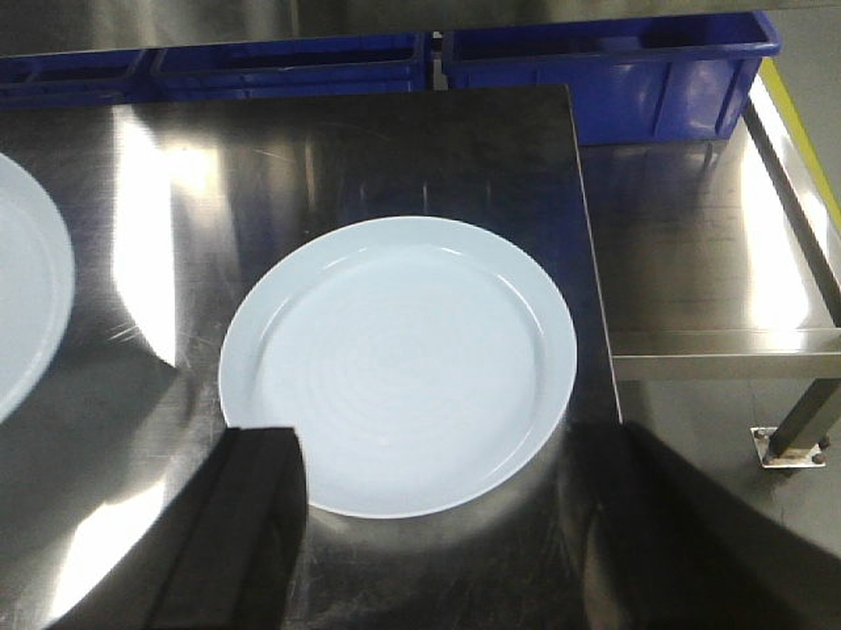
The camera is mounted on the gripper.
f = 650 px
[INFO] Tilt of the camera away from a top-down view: 38°
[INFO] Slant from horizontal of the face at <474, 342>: 2°
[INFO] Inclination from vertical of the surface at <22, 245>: 59°
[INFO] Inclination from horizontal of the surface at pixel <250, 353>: 38°
